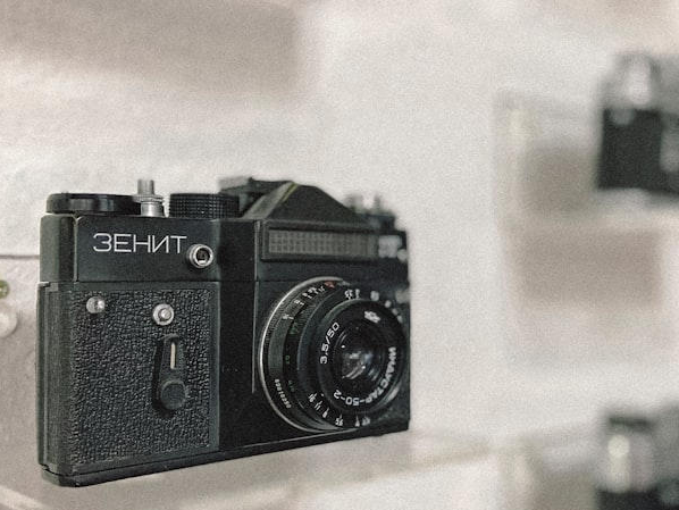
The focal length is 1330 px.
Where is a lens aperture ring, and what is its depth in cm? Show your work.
Location: (334, 354)
Endpoints: (292, 424), (374, 290)
Apparent span = sqrt((374 - 292)**2 + (424 - 290)**2) = 157 px
Actual span ~ 4.7 cm
Distance from the camera = focal length * actual span / apparent span = 1330 * 4.7 / 157 = 39.8 cm
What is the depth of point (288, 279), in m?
0.40
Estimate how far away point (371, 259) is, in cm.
41.6
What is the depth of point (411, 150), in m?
0.52
